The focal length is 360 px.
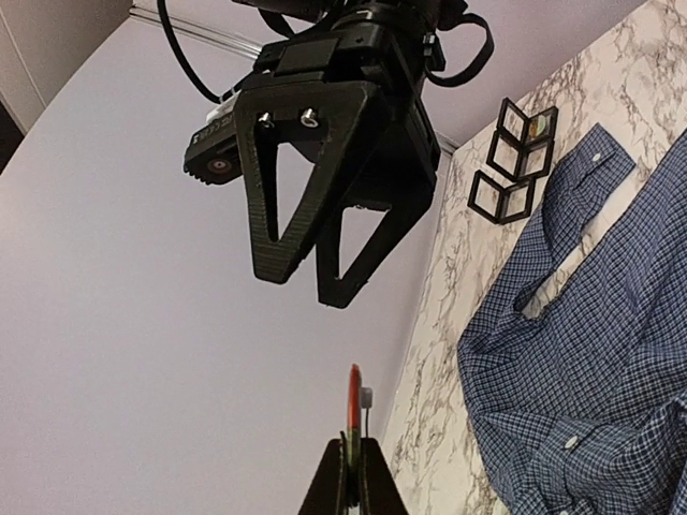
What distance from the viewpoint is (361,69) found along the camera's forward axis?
0.128 m

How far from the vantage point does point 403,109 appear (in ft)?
0.456

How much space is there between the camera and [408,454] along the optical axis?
54.3 centimetres

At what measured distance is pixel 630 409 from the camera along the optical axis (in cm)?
22.9

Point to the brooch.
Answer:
[354,402]

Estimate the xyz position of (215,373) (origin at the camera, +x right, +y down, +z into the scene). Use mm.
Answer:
(-241, 195, 595)

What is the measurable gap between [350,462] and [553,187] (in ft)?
1.618

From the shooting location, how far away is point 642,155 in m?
0.322

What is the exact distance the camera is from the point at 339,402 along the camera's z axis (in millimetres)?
661

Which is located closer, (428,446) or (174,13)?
(428,446)

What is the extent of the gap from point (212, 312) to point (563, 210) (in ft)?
1.932

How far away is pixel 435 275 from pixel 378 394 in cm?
26.6

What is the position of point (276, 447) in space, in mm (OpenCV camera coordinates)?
(-137, 337, 598)

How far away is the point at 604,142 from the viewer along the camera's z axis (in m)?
0.376

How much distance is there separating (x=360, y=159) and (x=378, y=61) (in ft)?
0.135

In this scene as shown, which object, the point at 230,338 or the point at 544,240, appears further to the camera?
the point at 230,338

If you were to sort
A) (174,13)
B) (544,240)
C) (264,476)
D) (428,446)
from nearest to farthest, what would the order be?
(544,240) < (428,446) < (264,476) < (174,13)

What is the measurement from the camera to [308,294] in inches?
27.22
